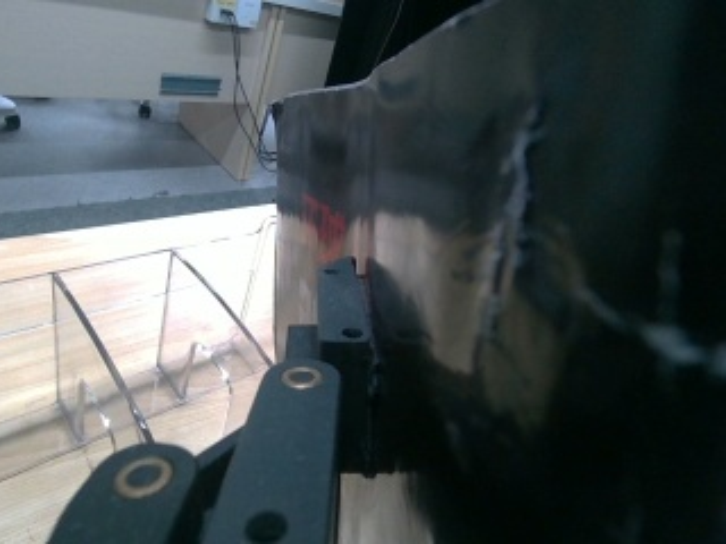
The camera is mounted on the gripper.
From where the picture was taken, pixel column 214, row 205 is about 68 in away.
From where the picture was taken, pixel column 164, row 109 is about 89 in away.
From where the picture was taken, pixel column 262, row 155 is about 78 in away.
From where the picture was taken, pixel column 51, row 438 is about 13 in away.
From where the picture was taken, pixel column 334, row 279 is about 4 in away.
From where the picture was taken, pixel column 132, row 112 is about 84 in away.
